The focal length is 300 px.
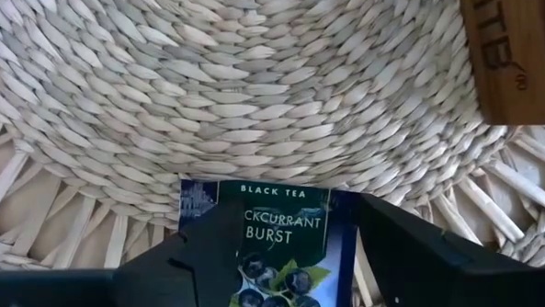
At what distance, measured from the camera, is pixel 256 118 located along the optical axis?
0.098 meters

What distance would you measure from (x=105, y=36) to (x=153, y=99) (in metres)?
0.025

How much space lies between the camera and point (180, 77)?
95 millimetres

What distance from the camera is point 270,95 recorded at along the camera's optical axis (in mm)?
98

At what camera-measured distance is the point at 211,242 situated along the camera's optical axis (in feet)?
0.230

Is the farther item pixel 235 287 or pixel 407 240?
pixel 235 287

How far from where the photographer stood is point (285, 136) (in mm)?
100

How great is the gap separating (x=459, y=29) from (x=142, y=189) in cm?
12.2

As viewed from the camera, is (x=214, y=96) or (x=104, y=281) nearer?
(x=104, y=281)

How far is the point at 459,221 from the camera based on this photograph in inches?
4.21

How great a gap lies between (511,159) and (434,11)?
6.1 cm

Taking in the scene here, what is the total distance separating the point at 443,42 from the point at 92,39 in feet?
0.381

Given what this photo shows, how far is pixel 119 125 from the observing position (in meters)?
0.096

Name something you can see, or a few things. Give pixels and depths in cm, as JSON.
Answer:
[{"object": "dark blue blackcurrant tea packet", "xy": [286, 245], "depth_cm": 9.9}]

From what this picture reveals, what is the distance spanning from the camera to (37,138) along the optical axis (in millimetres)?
97

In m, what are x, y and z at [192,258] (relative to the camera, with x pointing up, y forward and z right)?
(-0.022, 0.061, -0.016)

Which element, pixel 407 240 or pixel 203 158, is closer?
pixel 407 240

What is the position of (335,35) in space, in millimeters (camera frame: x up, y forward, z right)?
(39, 97, 21)
